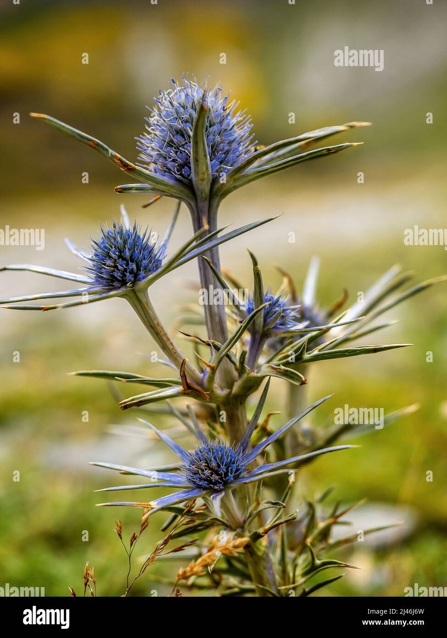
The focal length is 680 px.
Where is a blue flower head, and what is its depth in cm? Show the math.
Position in the image: (214, 464)
Edge pixels: (101, 504), (349, 446)
Size in pixels = √((349 − 101)² + (504 − 446)²) = 255 px
Physical size ≈ 4.9 cm
Depth = focal length × physical size ÷ size in pixels = 680 × 4.9 ÷ 255 = 13.1 cm
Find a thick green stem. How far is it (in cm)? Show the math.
Position in the image: (159, 330)
Edge pixels: (130, 290), (196, 383)
Size in pixels = √((196 − 130)² + (383 − 290)²) = 114 px
Physical size ≈ 2.2 cm
Depth = focal length × physical size ÷ size in pixels = 680 × 2.2 ÷ 114 = 13.1 cm
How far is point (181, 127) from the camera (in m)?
0.12
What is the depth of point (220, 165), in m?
0.12
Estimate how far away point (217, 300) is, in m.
0.13
